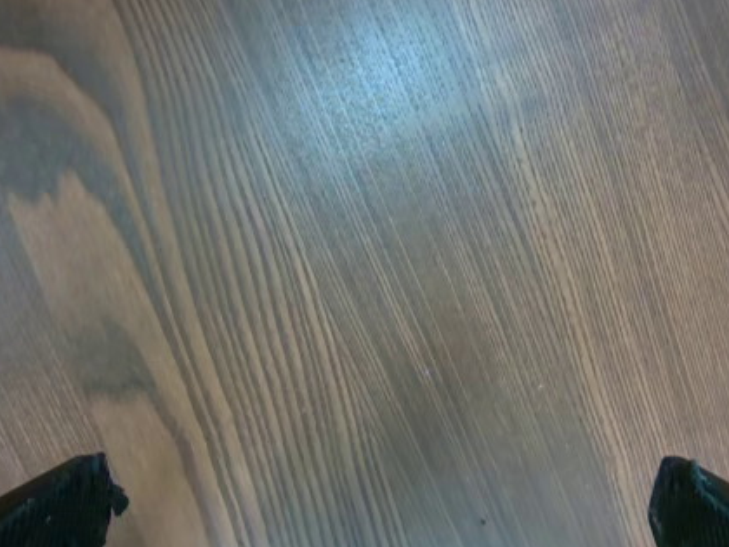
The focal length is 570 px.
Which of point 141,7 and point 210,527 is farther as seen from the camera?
point 210,527

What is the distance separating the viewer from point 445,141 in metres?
0.310

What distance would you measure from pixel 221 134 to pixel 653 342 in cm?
27.0

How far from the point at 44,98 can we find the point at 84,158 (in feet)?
0.132

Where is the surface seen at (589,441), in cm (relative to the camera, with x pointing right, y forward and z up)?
(12.9, 31.7, -9.7)

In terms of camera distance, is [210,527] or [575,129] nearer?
[575,129]

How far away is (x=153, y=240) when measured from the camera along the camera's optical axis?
0.326 metres

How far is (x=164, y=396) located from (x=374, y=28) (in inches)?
9.48

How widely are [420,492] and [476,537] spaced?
0.043m

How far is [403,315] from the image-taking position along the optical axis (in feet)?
1.047

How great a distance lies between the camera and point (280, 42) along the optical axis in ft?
1.026

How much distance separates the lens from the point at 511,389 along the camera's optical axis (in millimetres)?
318

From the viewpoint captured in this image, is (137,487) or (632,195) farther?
(137,487)

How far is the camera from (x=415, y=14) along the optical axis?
0.307 metres

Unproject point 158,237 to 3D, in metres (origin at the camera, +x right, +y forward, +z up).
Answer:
(-0.117, 0.326, 0.021)

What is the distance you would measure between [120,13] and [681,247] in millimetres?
337

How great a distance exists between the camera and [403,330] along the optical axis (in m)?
0.320

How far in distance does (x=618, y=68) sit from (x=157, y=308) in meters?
0.290

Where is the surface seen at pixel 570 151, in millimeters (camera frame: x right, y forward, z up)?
(113, 306, 67)

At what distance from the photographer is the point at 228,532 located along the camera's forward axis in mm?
337

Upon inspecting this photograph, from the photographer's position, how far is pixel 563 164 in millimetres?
307
